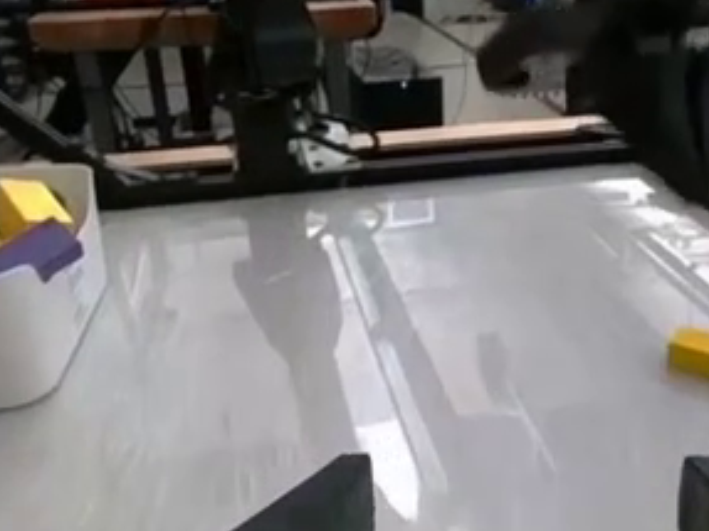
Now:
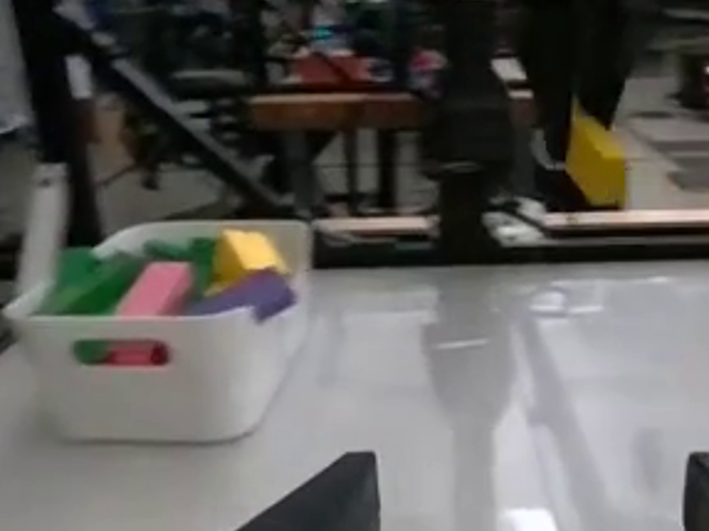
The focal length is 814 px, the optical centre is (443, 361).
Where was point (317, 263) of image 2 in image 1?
[110, 206]
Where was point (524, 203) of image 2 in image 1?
[330, 126]
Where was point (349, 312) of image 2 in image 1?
[152, 254]
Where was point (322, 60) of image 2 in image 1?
out of view
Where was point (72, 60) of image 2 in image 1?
out of view
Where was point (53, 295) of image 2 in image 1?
out of view
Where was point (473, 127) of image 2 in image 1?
[264, 50]
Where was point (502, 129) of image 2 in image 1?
[295, 52]
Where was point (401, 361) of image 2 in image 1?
[209, 303]
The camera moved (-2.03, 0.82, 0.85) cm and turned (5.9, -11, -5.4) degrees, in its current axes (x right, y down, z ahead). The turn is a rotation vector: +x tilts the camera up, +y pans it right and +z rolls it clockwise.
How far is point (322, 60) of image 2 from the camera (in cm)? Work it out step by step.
Same point in image 1: out of view, so can't triangulate
Depth by eye: about 228.0 cm
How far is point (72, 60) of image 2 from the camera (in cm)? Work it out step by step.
Same point in image 1: out of view, so can't triangulate
Depth by eye: about 69.1 cm
